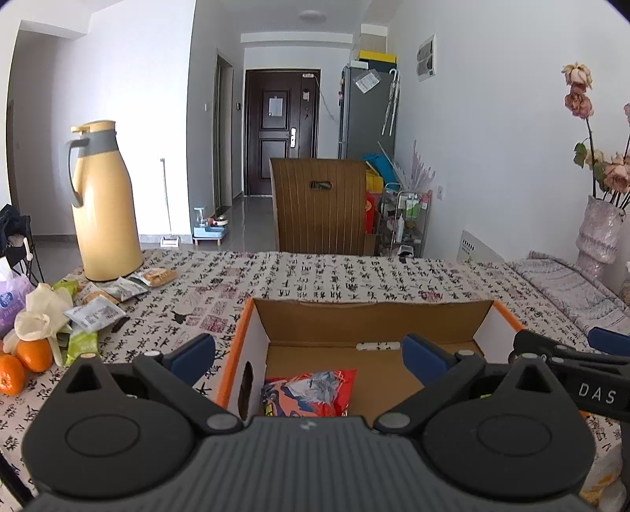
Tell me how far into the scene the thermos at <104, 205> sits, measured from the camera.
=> 1.4ft
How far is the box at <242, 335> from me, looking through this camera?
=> 0.9ft
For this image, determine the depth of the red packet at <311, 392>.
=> 0.8ft
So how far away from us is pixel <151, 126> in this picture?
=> 7.2ft
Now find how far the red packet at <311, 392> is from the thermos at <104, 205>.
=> 1.6ft
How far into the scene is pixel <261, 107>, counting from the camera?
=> 13.4ft
